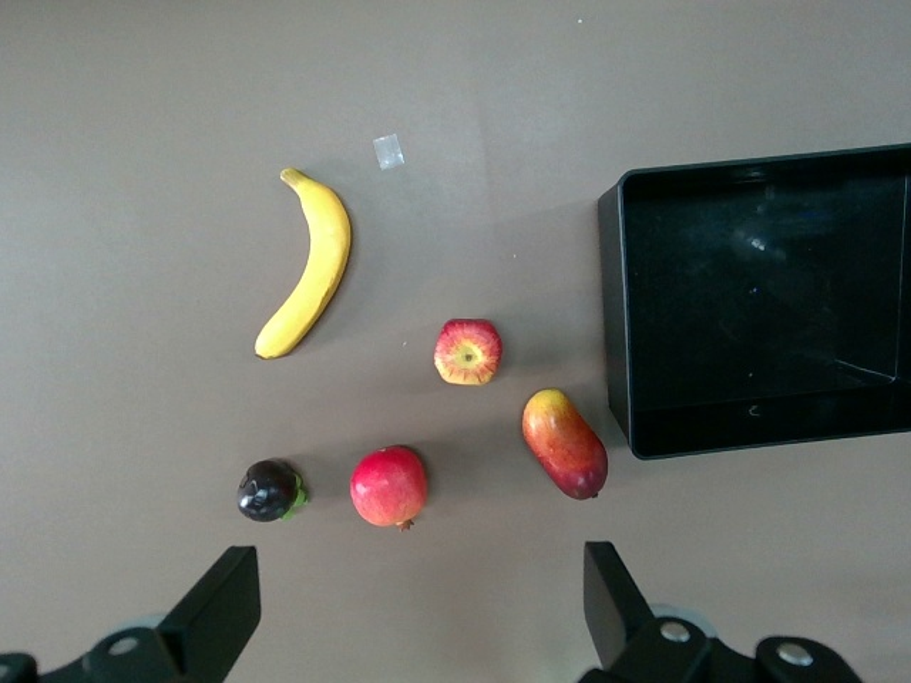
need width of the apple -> 6.3 centimeters
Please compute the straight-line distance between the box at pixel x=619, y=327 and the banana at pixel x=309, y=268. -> 29.4 centimeters
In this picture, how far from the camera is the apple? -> 51.5 centimeters
